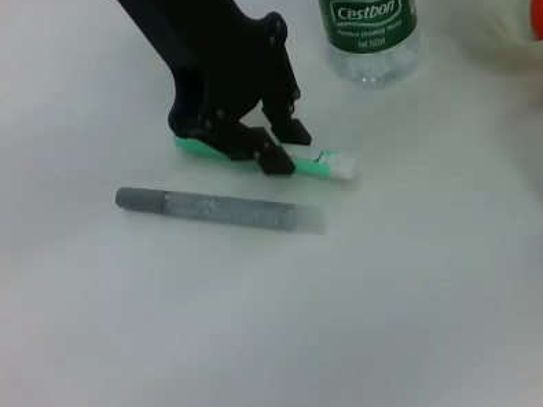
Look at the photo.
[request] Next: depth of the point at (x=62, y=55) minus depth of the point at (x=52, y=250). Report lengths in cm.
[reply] 14.1
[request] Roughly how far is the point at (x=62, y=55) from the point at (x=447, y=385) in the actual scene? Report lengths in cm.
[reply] 40.4
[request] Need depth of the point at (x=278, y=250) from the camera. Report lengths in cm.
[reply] 45.9
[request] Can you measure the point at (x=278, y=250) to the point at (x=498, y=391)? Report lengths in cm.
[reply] 14.3
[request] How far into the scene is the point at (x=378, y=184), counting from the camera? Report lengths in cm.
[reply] 47.4
